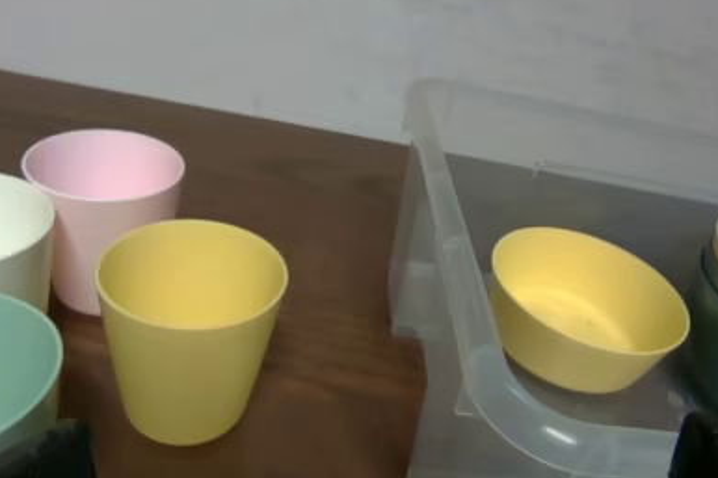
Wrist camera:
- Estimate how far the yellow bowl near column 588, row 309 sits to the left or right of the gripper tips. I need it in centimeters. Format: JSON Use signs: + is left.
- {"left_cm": -14.6}
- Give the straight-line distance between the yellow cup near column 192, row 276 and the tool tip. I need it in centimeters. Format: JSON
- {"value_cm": 21.5}
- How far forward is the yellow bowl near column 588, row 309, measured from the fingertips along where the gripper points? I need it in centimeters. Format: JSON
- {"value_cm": 27.5}
